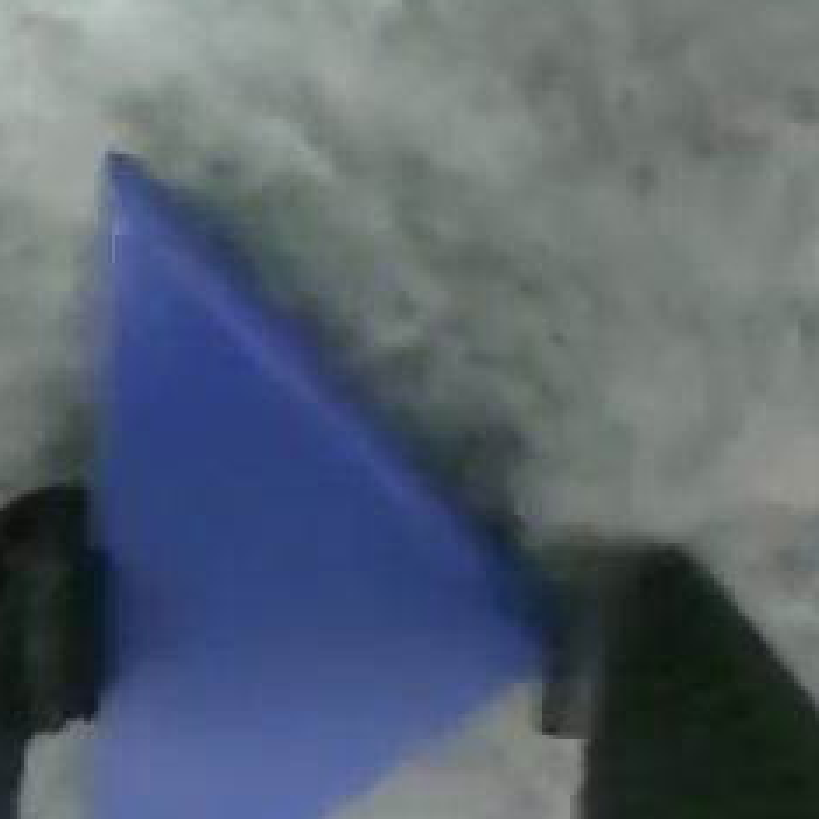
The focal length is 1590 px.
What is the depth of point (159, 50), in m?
0.106
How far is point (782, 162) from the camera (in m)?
0.108
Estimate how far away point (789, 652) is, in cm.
12.3
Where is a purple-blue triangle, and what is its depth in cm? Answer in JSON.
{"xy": [313, 614], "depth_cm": 11.3}
